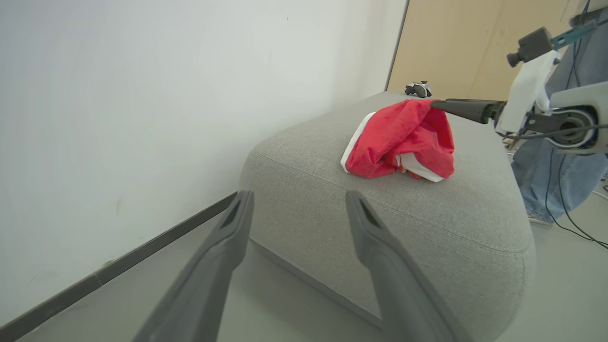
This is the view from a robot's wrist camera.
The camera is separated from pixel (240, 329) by 51.7 cm.
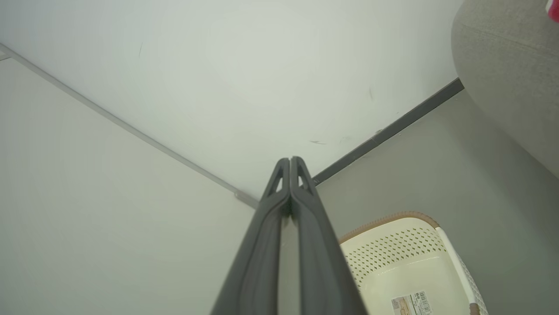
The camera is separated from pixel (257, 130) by 87.2 cm.
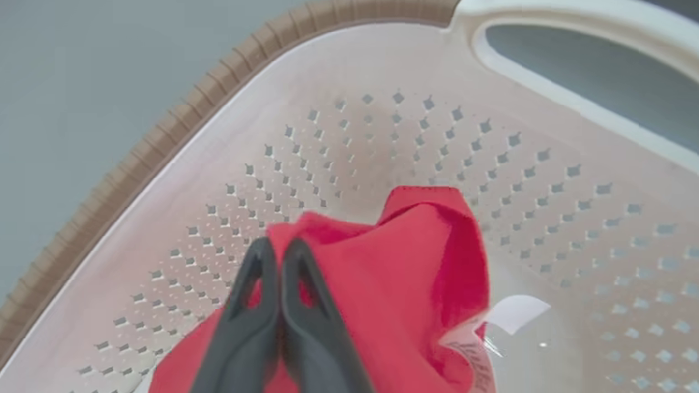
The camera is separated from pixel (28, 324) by 15.6 cm.
